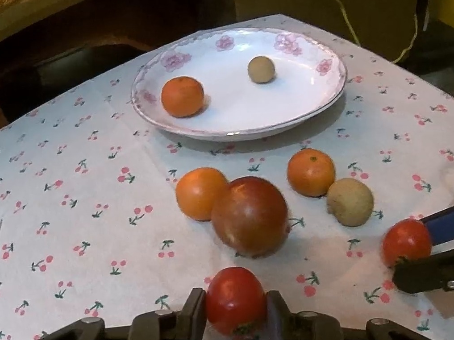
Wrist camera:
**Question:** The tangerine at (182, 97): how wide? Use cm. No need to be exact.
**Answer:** 4 centimetres

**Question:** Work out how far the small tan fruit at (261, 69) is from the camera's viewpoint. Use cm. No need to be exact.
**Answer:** 28 centimetres

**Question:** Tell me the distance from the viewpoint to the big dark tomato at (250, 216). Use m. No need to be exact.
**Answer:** 0.17 metres

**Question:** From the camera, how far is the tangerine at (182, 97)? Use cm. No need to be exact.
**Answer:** 25 centimetres

